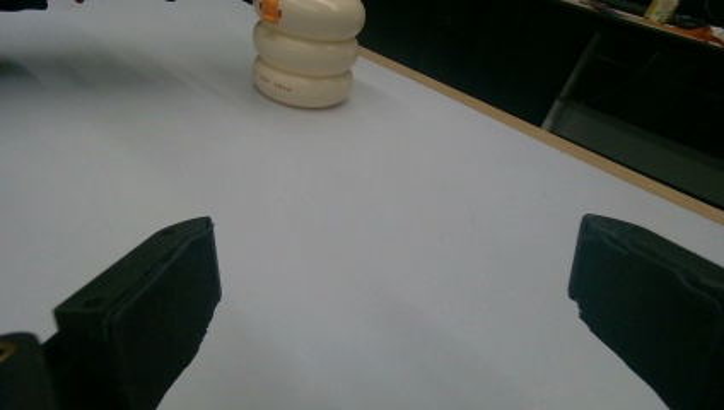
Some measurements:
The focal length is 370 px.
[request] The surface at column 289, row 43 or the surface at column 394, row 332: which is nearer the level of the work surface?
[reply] The surface at column 394, row 332
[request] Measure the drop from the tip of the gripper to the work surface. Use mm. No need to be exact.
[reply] 91 mm
